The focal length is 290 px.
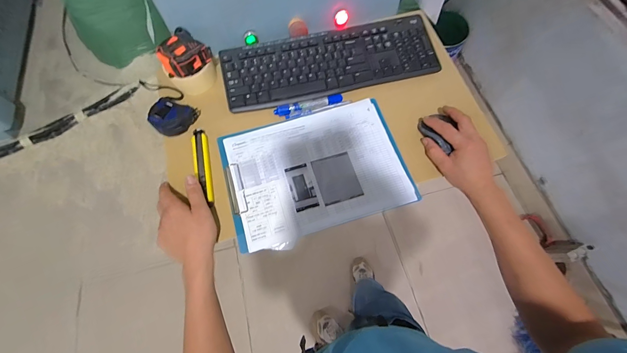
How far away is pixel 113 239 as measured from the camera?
167.1 centimetres

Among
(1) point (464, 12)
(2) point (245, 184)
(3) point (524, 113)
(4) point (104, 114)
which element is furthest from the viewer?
(4) point (104, 114)

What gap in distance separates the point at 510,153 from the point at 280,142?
5.159ft

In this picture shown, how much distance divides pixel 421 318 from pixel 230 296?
950 millimetres

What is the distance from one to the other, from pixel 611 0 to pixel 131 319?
2.547m

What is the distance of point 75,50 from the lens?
215.4 cm

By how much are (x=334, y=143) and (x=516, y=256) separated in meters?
0.344

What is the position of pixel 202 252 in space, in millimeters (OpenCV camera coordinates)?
(-163, 111, 427)

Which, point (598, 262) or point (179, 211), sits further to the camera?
point (598, 262)

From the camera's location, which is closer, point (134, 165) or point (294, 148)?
point (294, 148)

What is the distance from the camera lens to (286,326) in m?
1.381

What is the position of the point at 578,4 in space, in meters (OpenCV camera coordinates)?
(1.008, -0.656, 1.110)

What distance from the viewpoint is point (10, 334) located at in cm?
145.6

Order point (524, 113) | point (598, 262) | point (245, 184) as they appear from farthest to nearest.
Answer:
point (524, 113) → point (598, 262) → point (245, 184)

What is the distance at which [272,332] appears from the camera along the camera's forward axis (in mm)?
1378

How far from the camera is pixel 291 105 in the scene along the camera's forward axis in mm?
562

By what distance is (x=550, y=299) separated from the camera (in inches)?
16.25

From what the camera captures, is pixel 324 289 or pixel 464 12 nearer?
pixel 324 289

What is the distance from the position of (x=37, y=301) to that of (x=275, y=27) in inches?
73.85

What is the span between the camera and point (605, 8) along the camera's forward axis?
1057 millimetres

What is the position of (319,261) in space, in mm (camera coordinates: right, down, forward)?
(31, 438, 1508)

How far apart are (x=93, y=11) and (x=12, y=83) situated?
2.420 feet

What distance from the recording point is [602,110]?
1.153 metres
